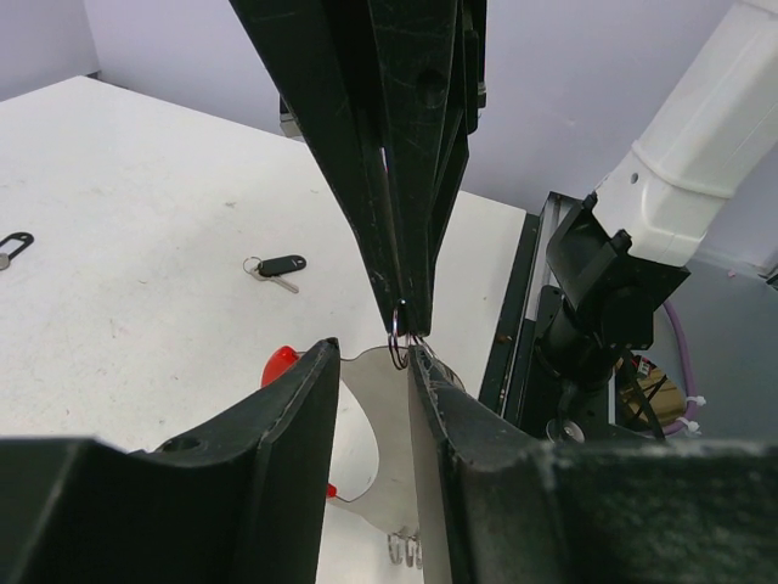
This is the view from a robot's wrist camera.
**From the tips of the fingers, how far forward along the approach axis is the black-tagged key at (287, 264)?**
The black-tagged key at (287, 264): 238 millimeters.

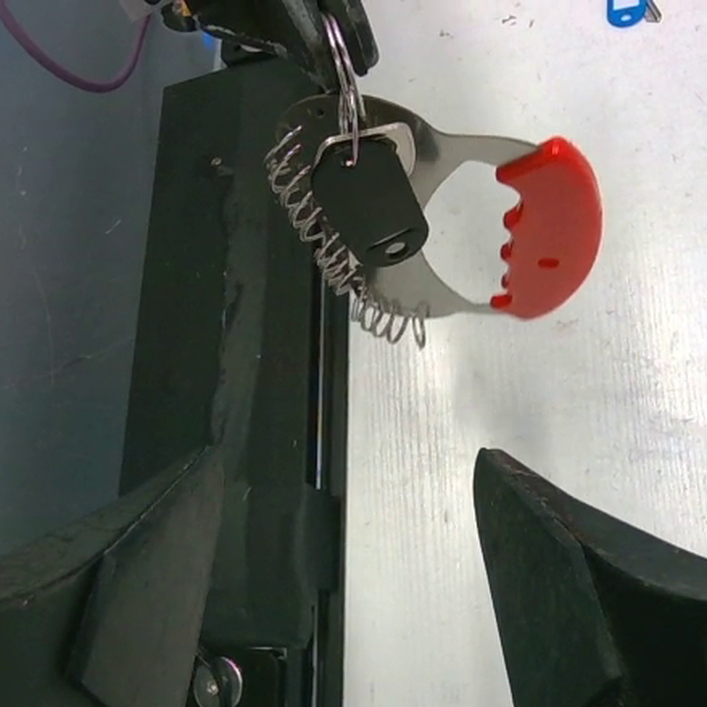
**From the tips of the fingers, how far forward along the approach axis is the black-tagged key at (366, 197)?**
The black-tagged key at (366, 197): 48 millimeters.

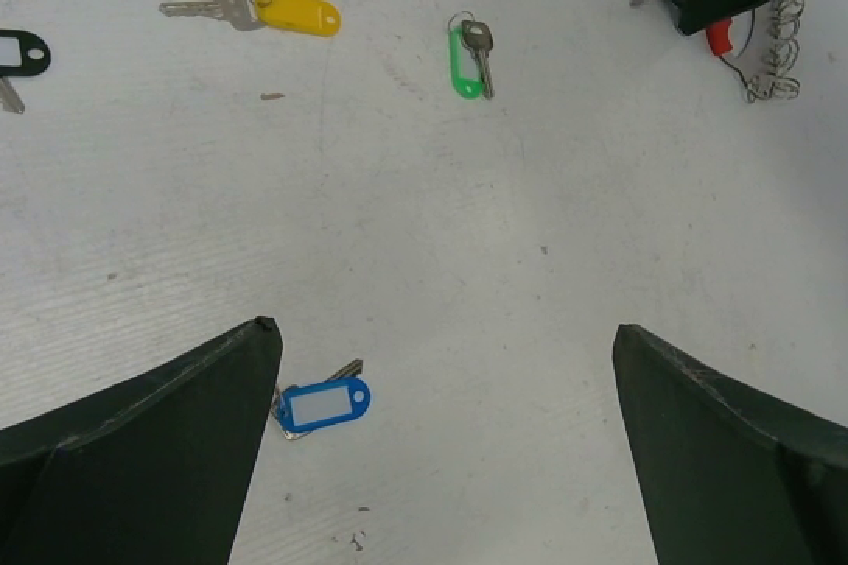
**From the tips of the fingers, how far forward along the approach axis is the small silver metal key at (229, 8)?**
The small silver metal key at (229, 8): 234 millimeters.

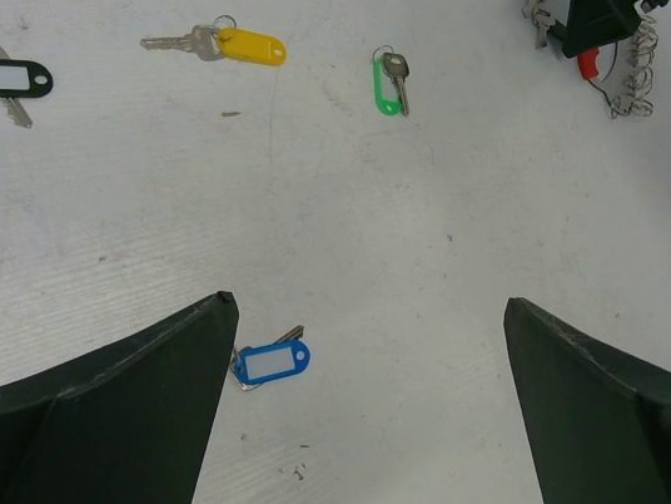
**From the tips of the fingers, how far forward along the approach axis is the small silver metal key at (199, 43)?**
The small silver metal key at (199, 43): 235 millimeters.

